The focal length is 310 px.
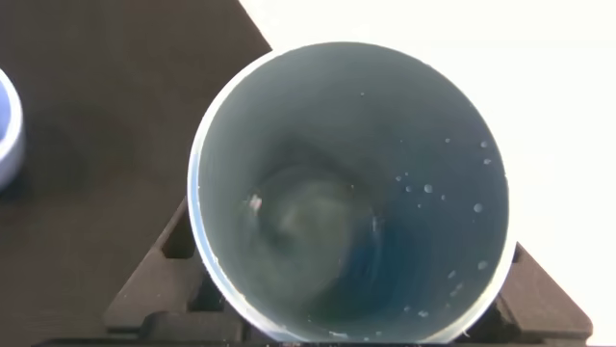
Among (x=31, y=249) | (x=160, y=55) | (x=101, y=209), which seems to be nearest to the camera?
(x=31, y=249)

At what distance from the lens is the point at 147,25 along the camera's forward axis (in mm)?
307

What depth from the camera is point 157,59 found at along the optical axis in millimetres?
306

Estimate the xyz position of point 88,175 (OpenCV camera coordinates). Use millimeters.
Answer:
(-178, -1, 253)

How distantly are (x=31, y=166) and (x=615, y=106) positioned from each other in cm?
59.8

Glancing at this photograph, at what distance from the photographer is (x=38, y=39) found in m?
0.250

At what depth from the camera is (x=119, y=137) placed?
27.2 centimetres

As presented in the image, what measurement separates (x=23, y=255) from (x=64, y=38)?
0.178 m

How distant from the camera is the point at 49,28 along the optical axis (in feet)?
0.841

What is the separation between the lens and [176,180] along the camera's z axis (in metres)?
0.296

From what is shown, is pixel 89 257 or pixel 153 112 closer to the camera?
pixel 89 257

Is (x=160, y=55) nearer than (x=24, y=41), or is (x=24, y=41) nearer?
(x=24, y=41)

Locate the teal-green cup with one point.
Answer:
[351,193]

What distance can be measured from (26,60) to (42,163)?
83mm

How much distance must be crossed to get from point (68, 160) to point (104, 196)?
38mm

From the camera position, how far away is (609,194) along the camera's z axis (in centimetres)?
37.3

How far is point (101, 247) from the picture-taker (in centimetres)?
25.0

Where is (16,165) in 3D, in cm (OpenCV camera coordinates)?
(-19.1, -0.8, 20.4)
